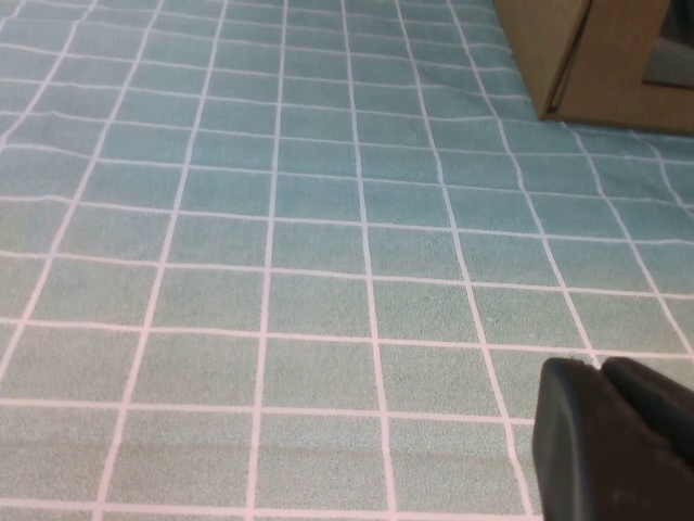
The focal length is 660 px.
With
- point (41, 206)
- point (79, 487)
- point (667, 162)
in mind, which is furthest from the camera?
point (667, 162)

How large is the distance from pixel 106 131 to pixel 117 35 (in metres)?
0.123

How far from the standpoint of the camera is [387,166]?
0.367 m

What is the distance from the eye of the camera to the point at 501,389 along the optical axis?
25.8 centimetres

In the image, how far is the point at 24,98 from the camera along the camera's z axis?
38.2 centimetres

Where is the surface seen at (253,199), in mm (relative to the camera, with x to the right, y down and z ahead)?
(-48, -34, 332)

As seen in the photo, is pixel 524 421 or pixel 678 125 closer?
pixel 524 421

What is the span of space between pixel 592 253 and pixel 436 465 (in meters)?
0.151

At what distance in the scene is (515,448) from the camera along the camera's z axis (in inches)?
9.36

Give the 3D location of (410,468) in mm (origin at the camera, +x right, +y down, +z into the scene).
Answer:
(21, 69, 228)

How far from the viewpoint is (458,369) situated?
0.262 meters

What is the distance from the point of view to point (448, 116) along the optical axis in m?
0.416

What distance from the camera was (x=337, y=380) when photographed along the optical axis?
0.828 feet

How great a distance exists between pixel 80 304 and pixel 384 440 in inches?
5.28

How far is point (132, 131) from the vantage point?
1.203 feet

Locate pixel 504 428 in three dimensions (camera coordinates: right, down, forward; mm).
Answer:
(57, 59, 244)

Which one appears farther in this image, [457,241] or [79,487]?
[457,241]

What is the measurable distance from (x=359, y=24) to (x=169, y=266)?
30.1 centimetres

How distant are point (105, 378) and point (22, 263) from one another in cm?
7.6

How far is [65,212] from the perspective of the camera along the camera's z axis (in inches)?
12.22

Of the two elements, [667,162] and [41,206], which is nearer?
[41,206]

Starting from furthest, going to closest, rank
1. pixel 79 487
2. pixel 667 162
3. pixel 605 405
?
pixel 667 162
pixel 79 487
pixel 605 405

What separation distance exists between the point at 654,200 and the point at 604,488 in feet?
1.076
